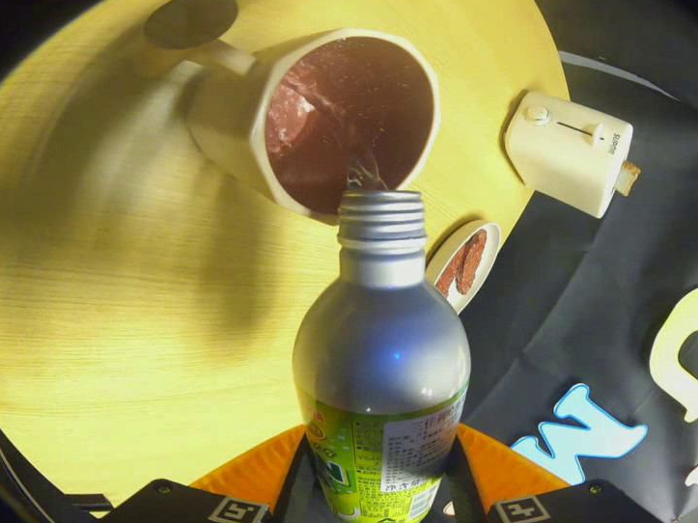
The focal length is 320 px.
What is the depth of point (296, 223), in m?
0.252
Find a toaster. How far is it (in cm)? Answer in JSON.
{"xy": [568, 151], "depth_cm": 29.2}
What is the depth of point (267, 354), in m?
0.320
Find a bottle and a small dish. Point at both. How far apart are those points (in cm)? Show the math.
Bottle: pixel (380, 367), depth ~ 8.5 cm
Small dish: pixel (464, 263), depth ~ 48.0 cm
Gap in the image plane ~ 16.0 cm
Depth gap = 48.0 - 8.5 = 39.5 cm
Straight-line distance = sqrt(gap in the image plane**2 + depth gap**2) = sqrt(16.0**2 + 39.5**2) = 42.6 cm
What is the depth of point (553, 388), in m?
0.631
